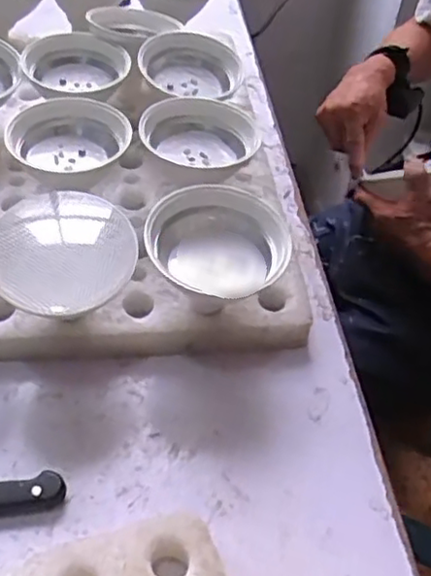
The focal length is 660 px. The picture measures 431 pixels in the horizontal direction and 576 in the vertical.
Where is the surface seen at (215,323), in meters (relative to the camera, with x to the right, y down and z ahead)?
(-0.001, 0.031, 0.581)

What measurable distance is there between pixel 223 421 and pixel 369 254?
38.0 centimetres

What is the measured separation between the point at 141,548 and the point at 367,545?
167 mm

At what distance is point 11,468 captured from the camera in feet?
1.661

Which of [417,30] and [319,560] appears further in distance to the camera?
[417,30]

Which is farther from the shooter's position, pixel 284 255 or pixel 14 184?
pixel 14 184

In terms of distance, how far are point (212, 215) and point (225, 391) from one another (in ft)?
0.496

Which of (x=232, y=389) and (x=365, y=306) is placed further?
(x=365, y=306)

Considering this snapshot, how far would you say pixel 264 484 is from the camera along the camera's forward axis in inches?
20.55

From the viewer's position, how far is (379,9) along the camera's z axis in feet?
4.145

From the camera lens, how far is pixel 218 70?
2.439 feet

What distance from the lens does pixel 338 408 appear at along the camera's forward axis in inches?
22.51

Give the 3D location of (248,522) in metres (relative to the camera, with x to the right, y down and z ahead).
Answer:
(0.024, 0.171, 0.500)

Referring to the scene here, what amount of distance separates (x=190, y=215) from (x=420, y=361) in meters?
0.365

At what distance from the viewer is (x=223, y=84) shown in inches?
29.45

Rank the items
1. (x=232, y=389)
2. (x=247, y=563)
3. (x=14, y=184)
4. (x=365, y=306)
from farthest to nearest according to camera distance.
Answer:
1. (x=365, y=306)
2. (x=14, y=184)
3. (x=232, y=389)
4. (x=247, y=563)

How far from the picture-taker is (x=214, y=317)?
22.90 inches

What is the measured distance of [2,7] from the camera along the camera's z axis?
0.815 meters

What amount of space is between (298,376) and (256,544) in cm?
15.1

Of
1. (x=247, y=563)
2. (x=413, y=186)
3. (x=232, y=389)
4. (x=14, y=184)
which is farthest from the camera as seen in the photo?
(x=413, y=186)

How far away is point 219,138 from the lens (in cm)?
65.6

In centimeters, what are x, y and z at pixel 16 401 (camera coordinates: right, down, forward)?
(-16.5, 9.4, 54.7)

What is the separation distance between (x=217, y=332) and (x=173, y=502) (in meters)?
0.149
